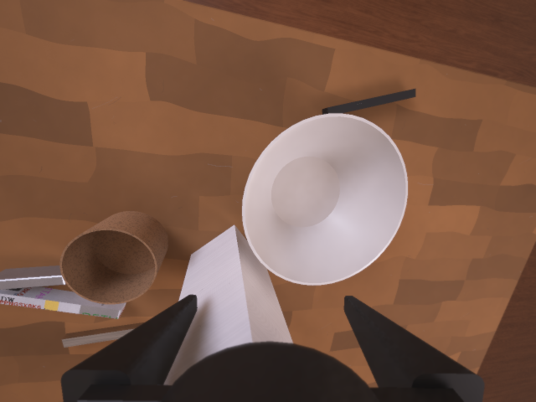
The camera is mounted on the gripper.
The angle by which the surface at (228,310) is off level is 90 deg.
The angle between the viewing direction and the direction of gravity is 19 deg.
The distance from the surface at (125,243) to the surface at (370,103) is 27.5 cm.
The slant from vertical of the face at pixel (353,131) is 26 deg.
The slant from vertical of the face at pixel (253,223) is 27 deg.
